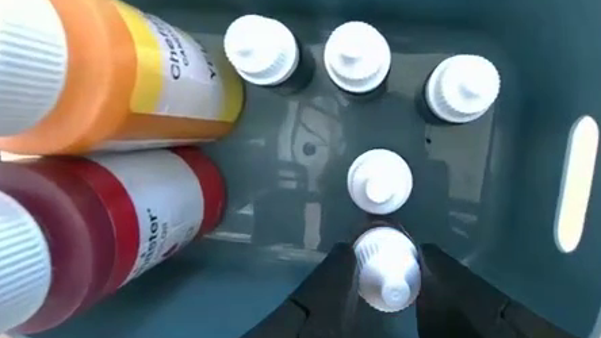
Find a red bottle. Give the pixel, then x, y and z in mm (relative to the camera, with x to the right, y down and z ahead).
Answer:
[95, 231], at (-40, 13, 90)

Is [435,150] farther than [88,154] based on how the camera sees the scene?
Yes

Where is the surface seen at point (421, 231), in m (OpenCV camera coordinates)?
(0.042, 0.022, 0.148)

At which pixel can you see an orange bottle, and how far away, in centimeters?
[108, 68], 8.3 centimeters

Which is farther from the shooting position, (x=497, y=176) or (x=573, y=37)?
(x=497, y=176)

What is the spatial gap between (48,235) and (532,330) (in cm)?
8.3

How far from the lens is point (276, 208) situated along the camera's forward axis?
0.16 m

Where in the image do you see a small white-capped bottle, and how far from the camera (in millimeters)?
(387, 268), 96 millimeters

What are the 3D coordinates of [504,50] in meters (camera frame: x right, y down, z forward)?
(0.064, -0.037, 0.132)

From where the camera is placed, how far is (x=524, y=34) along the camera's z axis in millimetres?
118

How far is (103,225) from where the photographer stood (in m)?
0.09

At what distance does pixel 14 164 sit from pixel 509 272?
12.8cm

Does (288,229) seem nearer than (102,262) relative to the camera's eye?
No

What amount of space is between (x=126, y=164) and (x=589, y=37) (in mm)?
111

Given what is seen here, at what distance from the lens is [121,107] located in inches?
3.53

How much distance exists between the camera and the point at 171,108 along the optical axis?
0.11 meters

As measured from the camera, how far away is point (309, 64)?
5.43 inches

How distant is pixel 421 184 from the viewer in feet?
0.48

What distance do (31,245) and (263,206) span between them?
8.5cm

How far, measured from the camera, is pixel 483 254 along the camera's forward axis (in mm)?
142
